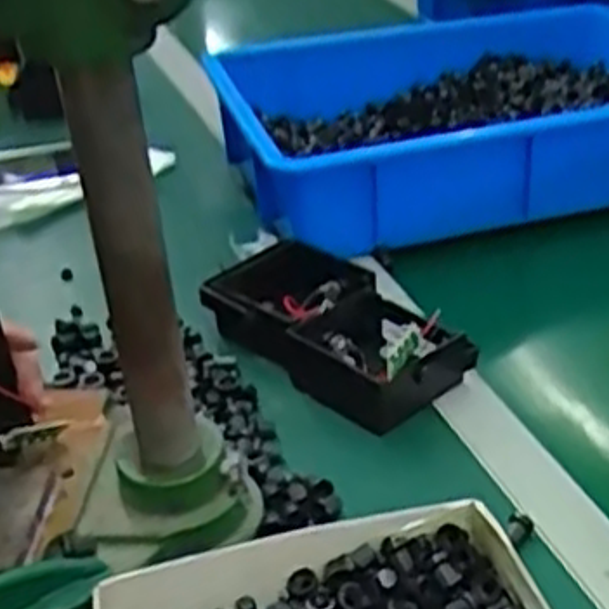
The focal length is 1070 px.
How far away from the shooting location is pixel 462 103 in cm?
98.6

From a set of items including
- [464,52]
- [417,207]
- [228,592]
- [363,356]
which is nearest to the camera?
[228,592]

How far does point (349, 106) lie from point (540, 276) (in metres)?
0.260

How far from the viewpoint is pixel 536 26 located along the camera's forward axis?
1.064m

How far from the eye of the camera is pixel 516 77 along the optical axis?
99.1 cm

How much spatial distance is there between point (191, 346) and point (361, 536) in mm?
244

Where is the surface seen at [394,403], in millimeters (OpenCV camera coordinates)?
(55, 60, 645)

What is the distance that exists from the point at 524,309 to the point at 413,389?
0.926ft

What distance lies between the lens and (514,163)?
2.686ft

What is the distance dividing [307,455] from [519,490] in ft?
0.428

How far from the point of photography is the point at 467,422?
0.661 meters

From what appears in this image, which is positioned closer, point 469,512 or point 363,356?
point 469,512

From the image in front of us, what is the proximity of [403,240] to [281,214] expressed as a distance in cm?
9.8

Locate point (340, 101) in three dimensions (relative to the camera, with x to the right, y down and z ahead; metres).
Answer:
(0.034, -0.188, 1.013)

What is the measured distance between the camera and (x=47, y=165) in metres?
1.019

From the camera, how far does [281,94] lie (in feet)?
3.183

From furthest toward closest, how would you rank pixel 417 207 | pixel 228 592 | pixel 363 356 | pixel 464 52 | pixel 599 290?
1. pixel 464 52
2. pixel 599 290
3. pixel 417 207
4. pixel 363 356
5. pixel 228 592

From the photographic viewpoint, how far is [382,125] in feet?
3.241

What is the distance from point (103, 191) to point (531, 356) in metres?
0.542

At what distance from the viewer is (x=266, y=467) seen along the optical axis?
62.2 cm

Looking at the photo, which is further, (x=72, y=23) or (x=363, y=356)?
(x=363, y=356)

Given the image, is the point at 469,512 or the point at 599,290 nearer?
the point at 469,512

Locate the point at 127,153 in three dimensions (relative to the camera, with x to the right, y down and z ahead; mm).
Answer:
(-75, -64, 471)
